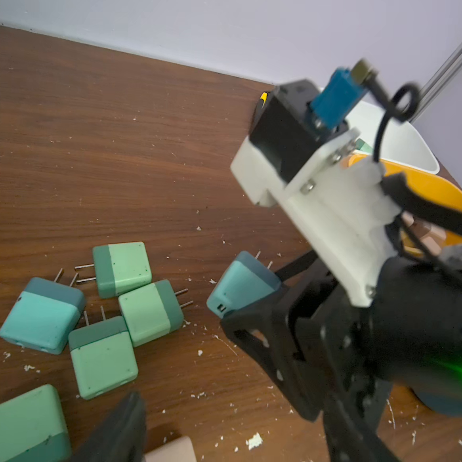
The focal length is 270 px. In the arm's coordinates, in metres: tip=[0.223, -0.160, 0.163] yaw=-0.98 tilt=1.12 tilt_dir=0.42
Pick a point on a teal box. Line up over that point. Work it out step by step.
Teal box: pixel (42, 317)
Spot straight below the gripper: (166, 427)
Offset right in the picture ≈ -0.105 m
Offset up in the picture ≈ 0.062 m
Picture right, in the arm's axes = (cos(yaw), sin(yaw)) = (cos(-0.98), sin(-0.98)) = (0.557, -0.830)
Picture up, in the arm's axes = (-sin(yaw), cos(yaw)) = (0.830, 0.557)
Move = offset right · picture right + offset up · picture up = -0.105 · (0.557, -0.830) + 0.062 · (0.830, 0.557) = (-0.007, 0.122) m
Goal = tip + move = (0.223, -0.160) + (-0.007, 0.122) = (0.216, -0.038) m
Length of the move = √((-0.007)² + 0.122²) = 0.122 m
Lined up already (within 0.02 m)? 0.122 ≥ 0.02, so no
